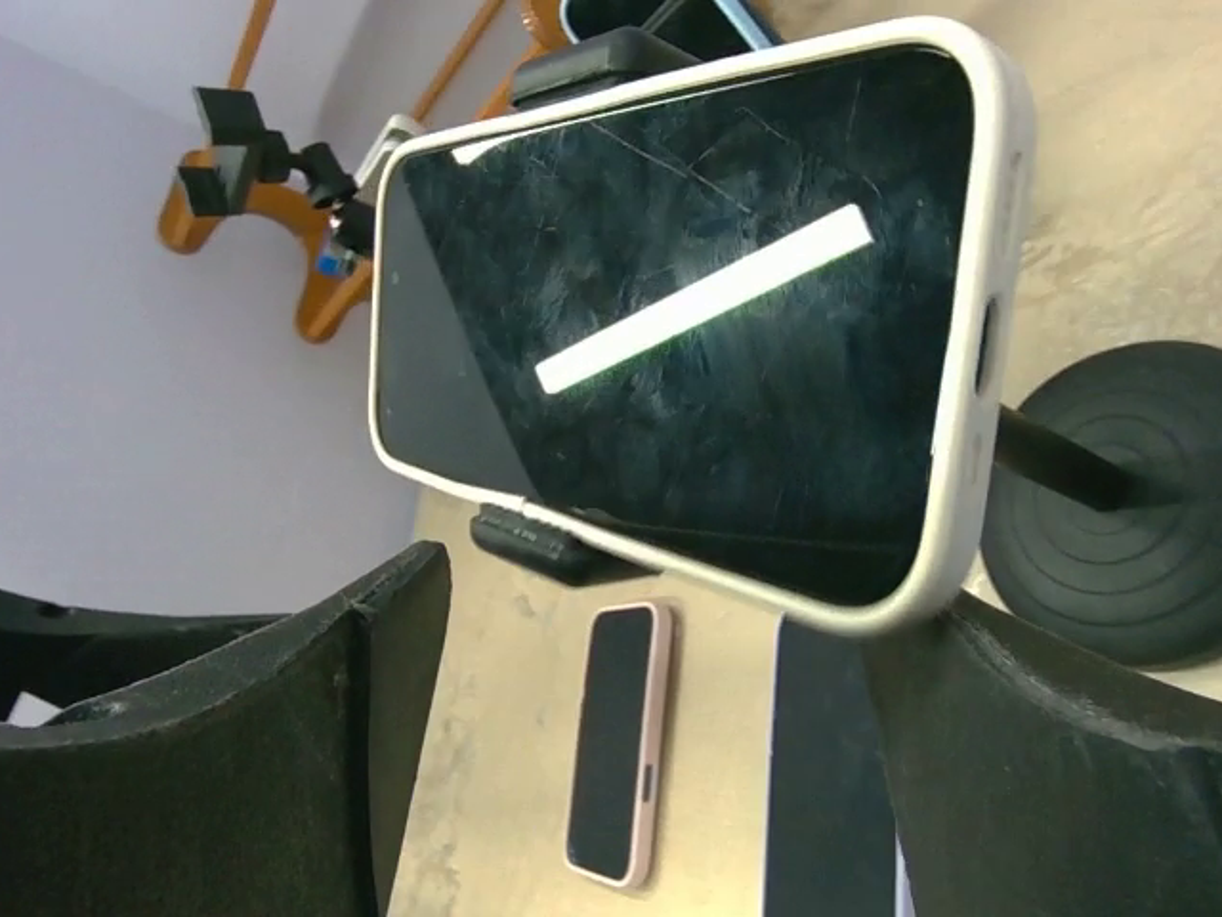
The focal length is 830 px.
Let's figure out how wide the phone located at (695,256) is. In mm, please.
about 76 millimeters
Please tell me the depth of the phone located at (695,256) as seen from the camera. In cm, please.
about 12.5 centimeters
